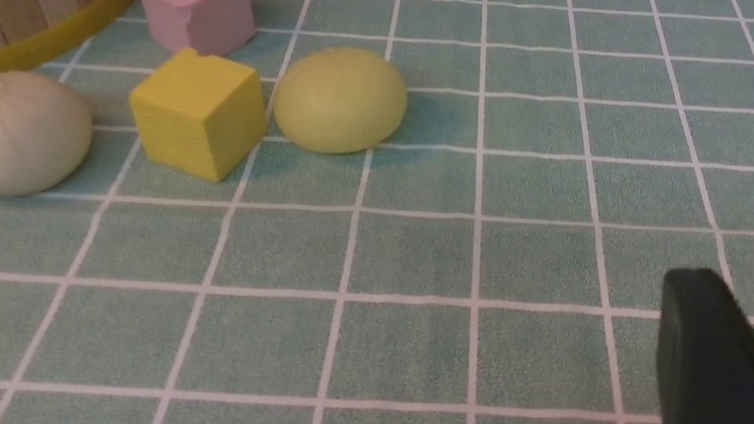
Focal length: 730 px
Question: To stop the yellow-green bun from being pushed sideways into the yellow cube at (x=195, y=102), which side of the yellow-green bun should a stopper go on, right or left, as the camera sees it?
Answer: left

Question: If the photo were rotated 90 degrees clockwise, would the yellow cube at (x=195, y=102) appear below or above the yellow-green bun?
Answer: above

